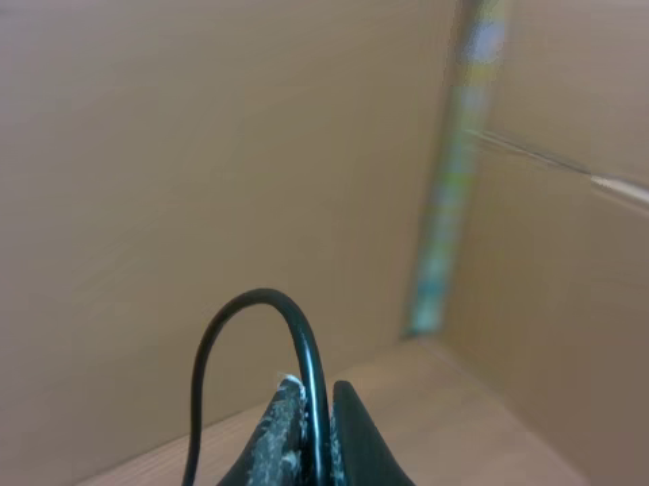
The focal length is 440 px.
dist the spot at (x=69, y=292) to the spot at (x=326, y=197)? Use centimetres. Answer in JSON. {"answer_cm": 34.5}
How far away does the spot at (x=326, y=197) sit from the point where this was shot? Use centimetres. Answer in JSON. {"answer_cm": 63.2}
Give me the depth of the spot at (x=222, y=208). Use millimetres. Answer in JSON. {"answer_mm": 554}
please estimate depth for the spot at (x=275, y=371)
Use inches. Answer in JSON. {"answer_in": 29.2}
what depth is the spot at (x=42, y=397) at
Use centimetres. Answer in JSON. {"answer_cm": 54.4}
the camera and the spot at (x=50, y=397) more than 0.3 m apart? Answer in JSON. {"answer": true}
